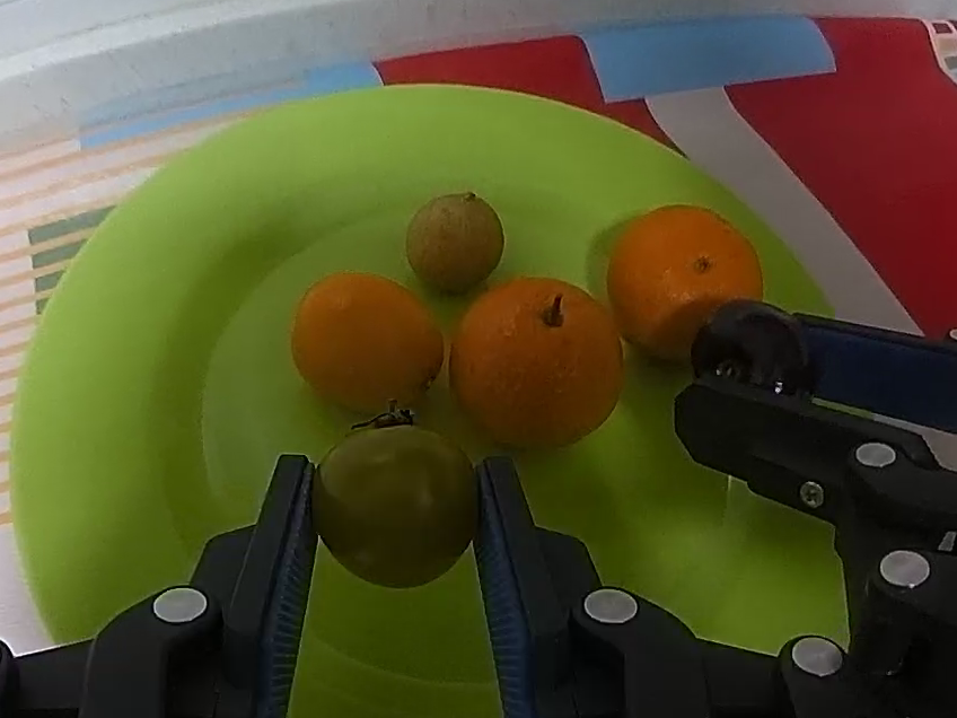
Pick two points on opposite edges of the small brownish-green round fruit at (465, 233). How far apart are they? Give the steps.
Actual size ~ 2.7 cm
Edges: (415, 273), (494, 210)
Size in pixels = sqrt((494 - 415)**2 + (273 - 210)**2) = 101 px
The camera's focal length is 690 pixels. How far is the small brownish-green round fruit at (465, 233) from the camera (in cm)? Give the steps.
Depth = focal length * actual size / size in pixels = 690 * 2.7 / 101 = 18.4 cm
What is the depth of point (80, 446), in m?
0.144
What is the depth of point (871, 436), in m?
0.093
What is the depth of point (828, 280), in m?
0.210
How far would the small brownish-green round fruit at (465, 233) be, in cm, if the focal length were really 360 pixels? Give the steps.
Depth = focal length * actual size / size in pixels = 360 * 2.7 / 101 = 9.6 cm
